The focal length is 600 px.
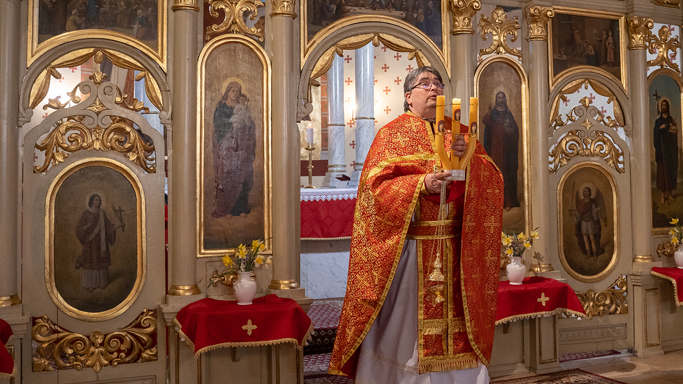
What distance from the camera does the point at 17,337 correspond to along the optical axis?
16.0 feet

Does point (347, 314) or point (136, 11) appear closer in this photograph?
point (347, 314)

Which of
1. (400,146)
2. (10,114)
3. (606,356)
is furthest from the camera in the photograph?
(606,356)

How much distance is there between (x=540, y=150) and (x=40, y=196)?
200 inches

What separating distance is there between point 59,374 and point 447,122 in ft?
12.9

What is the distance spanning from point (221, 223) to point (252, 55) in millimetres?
1606

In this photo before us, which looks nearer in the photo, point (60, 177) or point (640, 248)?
point (60, 177)

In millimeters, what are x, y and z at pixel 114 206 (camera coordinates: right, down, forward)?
(-2023, 131, 5344)

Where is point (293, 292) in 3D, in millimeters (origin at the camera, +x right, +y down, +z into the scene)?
(-449, 934, 5559)

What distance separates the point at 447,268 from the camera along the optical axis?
374 centimetres

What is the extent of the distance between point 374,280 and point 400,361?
518 millimetres

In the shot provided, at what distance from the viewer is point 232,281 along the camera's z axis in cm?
548

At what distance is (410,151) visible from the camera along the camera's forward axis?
12.5 ft

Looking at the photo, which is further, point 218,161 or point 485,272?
point 218,161

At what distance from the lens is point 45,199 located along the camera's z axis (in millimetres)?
5152

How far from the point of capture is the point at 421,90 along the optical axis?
3.85 m

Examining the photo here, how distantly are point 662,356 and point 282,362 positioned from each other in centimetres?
465

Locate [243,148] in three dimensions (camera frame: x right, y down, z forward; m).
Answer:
(-0.92, -0.41, 5.60)

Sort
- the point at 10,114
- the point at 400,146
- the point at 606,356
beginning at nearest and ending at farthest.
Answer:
the point at 400,146
the point at 10,114
the point at 606,356

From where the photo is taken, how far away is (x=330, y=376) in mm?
6312

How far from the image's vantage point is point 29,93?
16.8ft

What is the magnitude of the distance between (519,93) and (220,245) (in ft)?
12.2

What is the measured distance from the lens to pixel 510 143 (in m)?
6.63
